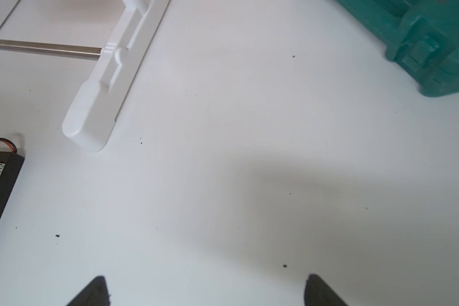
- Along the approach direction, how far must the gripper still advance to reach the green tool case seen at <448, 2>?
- 176 millimetres
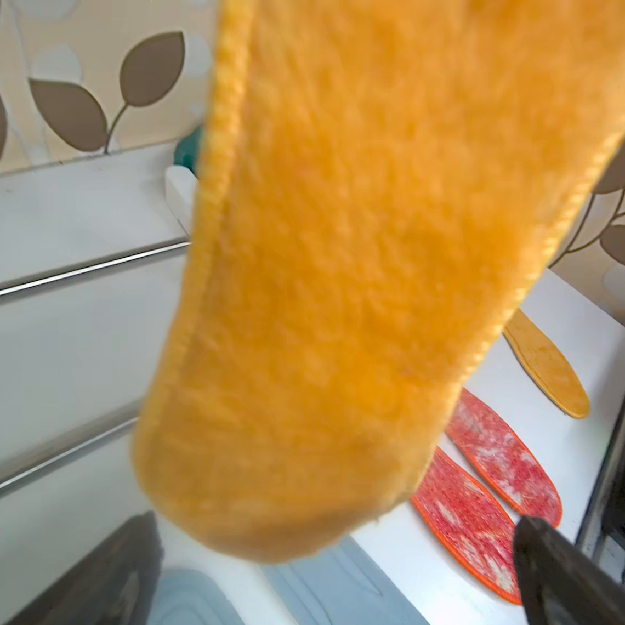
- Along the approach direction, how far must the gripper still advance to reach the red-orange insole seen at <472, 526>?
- 162 millimetres
